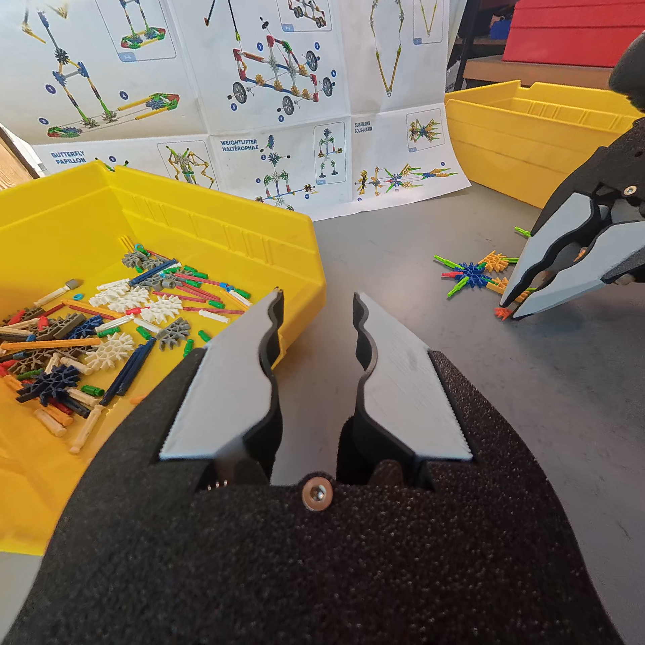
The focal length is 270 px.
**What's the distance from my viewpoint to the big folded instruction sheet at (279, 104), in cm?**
Relative to the camera, the big folded instruction sheet at (279, 104) sits at a depth of 32.7 centimetres.

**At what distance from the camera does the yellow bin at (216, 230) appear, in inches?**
Seen from the camera, the yellow bin at (216, 230) lies at a depth of 10.1 inches.

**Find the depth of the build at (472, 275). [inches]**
In this image, the depth of the build at (472, 275) is roughly 11.5 inches.

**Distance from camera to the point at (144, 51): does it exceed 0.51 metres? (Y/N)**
N

